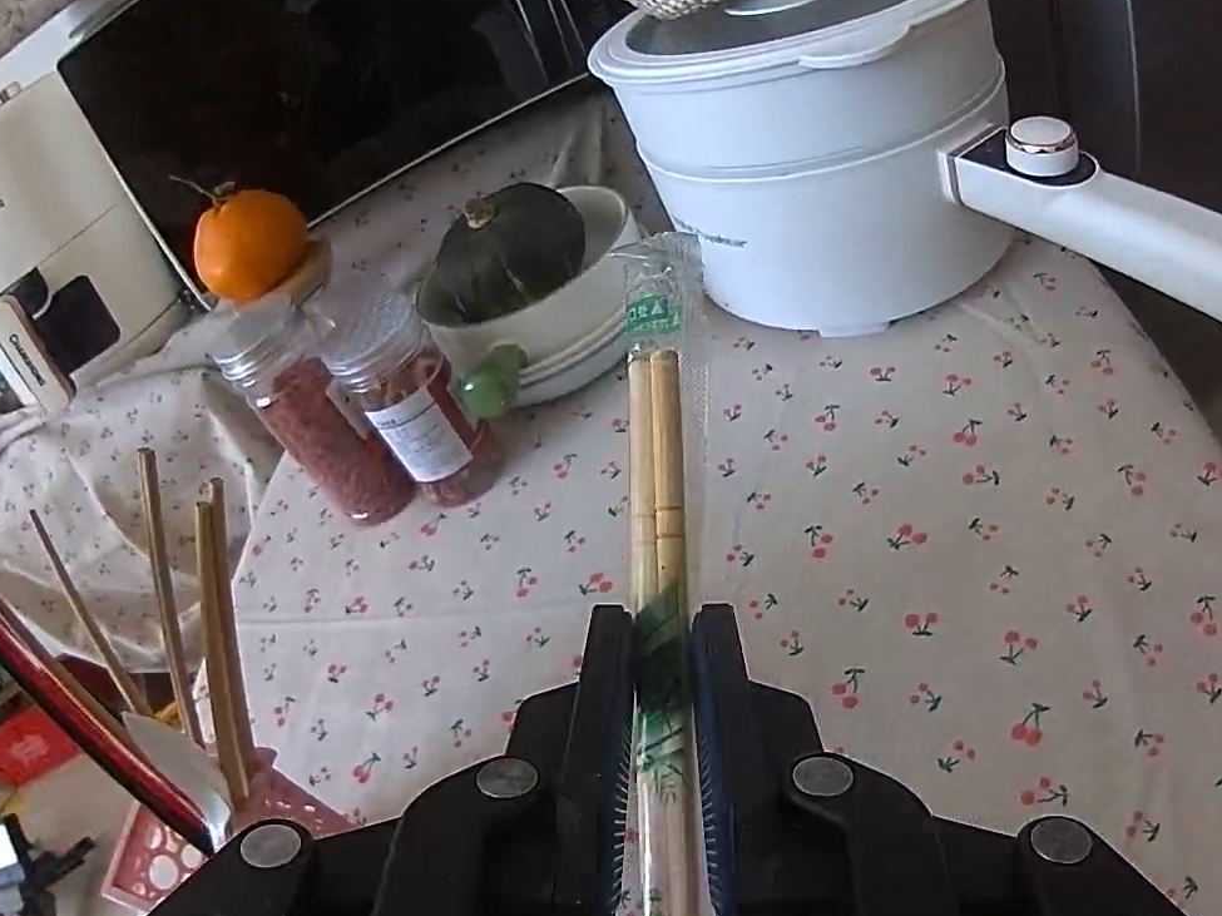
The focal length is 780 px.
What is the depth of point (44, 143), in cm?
47.0
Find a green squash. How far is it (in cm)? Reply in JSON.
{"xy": [511, 248], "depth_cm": 44.3}
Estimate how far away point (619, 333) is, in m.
0.455
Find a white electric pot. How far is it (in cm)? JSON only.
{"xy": [819, 124], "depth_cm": 32.9}
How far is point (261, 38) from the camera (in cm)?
45.5
